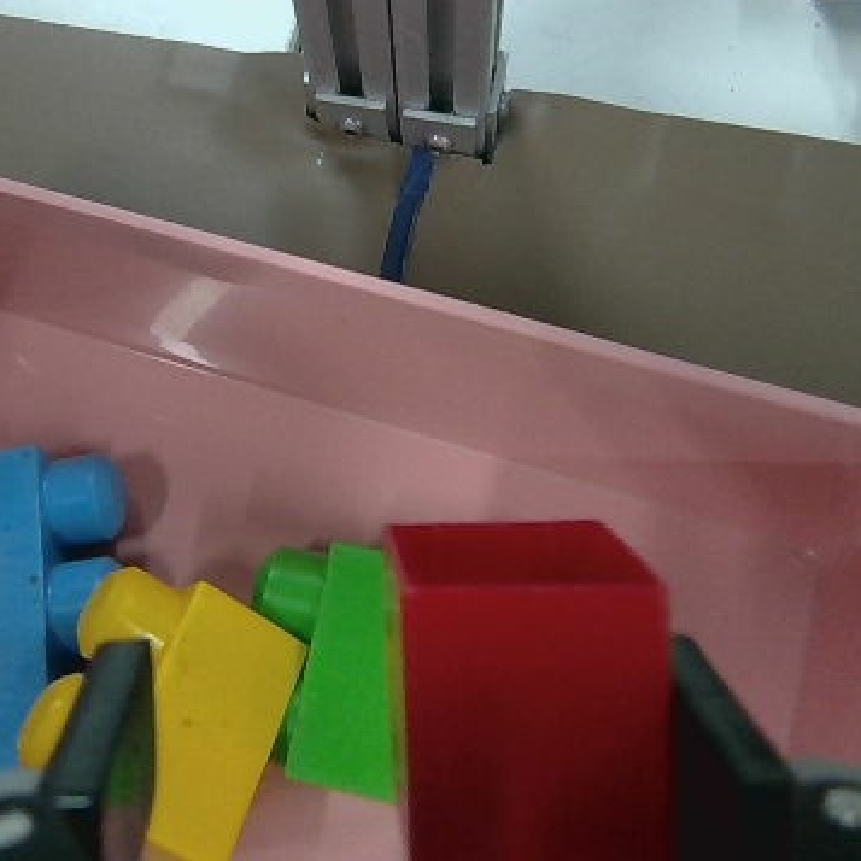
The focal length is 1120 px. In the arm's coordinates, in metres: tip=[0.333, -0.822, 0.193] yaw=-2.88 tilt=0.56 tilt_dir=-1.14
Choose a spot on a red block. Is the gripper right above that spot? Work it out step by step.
Red block: pixel (526, 659)
Going straight down, the gripper lands at: (391, 688)
Error right in the picture ~ 0.018 m
Error up in the picture ~ 0.000 m
Picture right, in the arm's axes = (cos(yaw), sin(yaw)) = (cos(-2.88), sin(-2.88)) = (-0.966, -0.259)
Picture up, in the arm's axes = (-sin(yaw), cos(yaw)) = (0.259, -0.966)
Move = error right * picture right + error up * picture up = 0.018 * (-0.966, -0.259) + 0.000 * (0.259, -0.966) = (-0.017, -0.005) m
Goal = tip + move = (0.333, -0.822) + (-0.017, -0.005) = (0.316, -0.827) m
Length of the move = sqrt((-0.017)**2 + (-0.005)**2) = 0.018 m
Lined up (within 0.02 m)? 0.018 < 0.02, so yes
